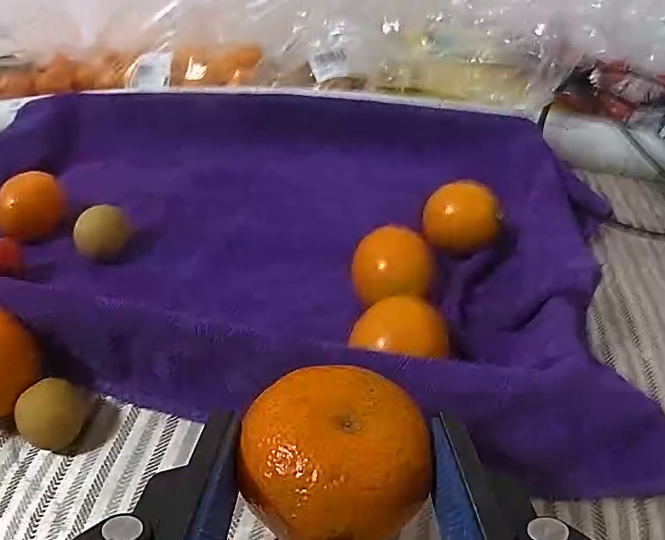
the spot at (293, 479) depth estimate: 9.8 cm
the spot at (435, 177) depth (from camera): 30.2 cm
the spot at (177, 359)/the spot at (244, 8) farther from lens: The spot at (244, 8)
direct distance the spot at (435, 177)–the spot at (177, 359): 18.8 cm
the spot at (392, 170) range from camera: 31.1 cm
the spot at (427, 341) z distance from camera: 16.6 cm
